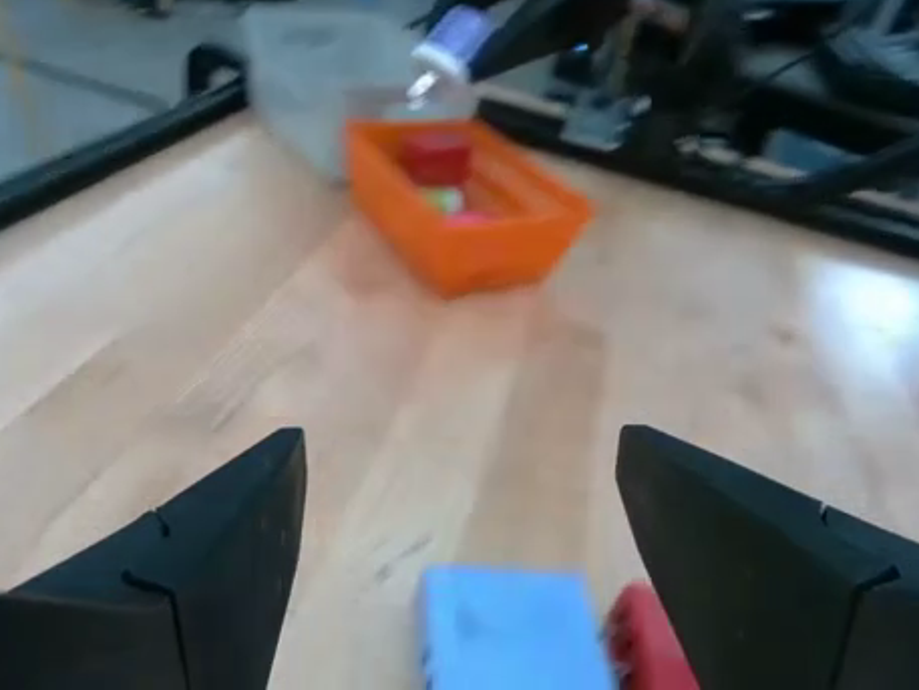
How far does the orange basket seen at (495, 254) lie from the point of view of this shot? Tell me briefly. 0.386m from the camera.
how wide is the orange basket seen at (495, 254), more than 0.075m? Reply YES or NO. YES
